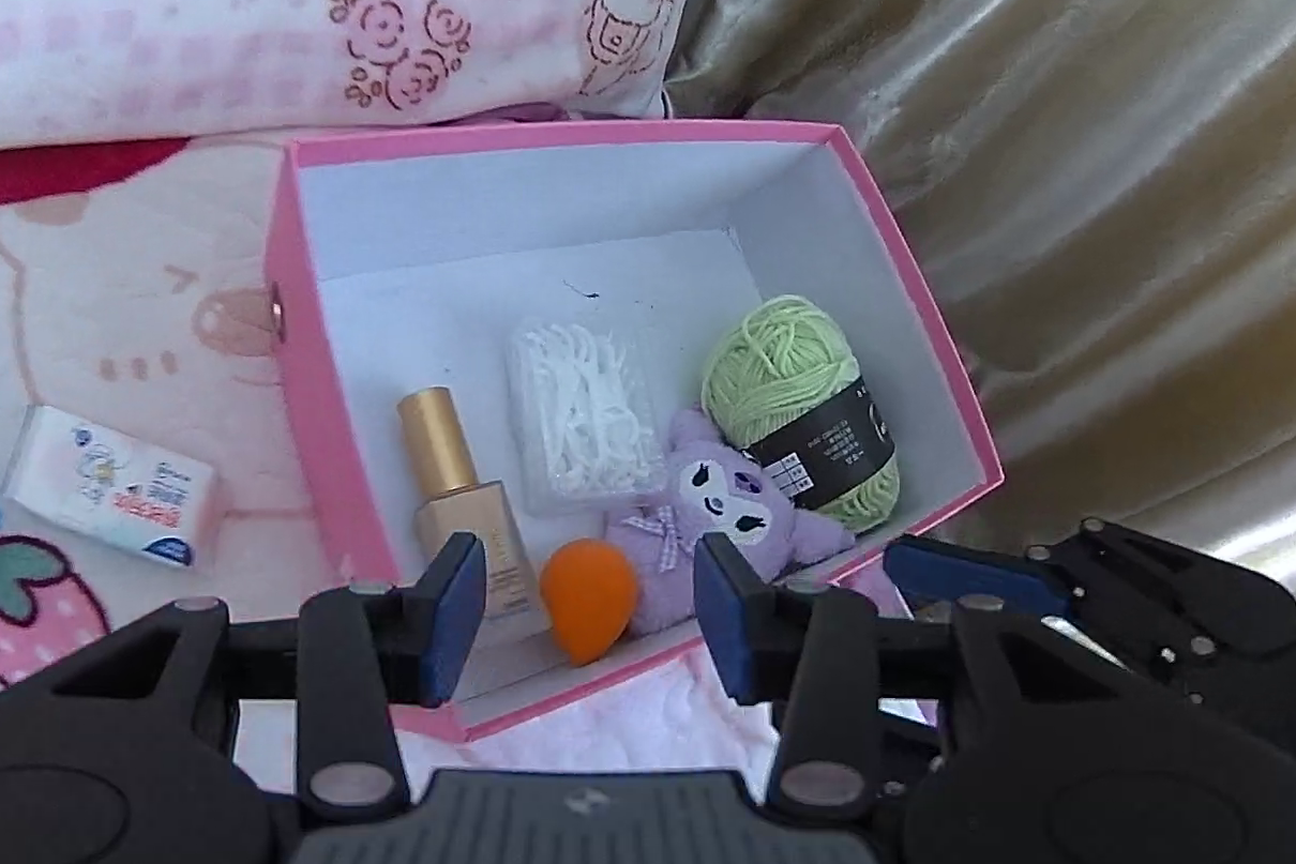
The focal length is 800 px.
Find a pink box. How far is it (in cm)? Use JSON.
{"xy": [410, 248], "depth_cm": 36.6}
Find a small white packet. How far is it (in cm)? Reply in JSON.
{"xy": [148, 500], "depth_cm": 27.1}
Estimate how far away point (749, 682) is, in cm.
10.4
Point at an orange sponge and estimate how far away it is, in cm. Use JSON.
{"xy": [588, 587], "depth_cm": 31.4}
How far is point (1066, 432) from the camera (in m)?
0.567
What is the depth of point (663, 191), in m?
0.403
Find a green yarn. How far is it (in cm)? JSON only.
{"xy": [785, 360], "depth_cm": 36.6}
